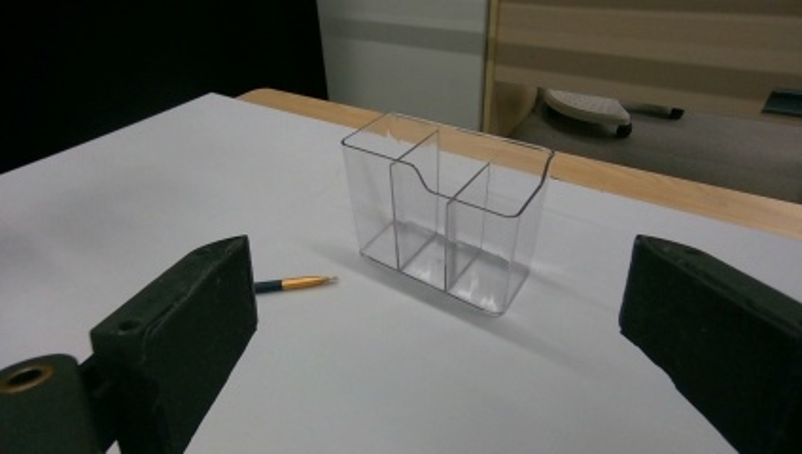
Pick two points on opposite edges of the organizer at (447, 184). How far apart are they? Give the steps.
True span: about 10.9 cm
Edge pixels: (419, 279), (454, 130)
Apparent span = sqrt((454 - 419)^2 + (279 - 130)^2) = 153 px
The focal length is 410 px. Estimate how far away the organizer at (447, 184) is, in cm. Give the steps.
Distance from the camera = focal length * true span / apparent span = 410 * 10.9 / 153 = 29.2 cm
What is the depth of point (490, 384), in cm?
23.8
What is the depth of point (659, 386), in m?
0.231
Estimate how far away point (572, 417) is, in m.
0.221
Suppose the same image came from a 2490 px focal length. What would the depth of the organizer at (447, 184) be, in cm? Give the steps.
Distance from the camera = focal length * true span / apparent span = 2490 * 10.9 / 153 = 177.4 cm
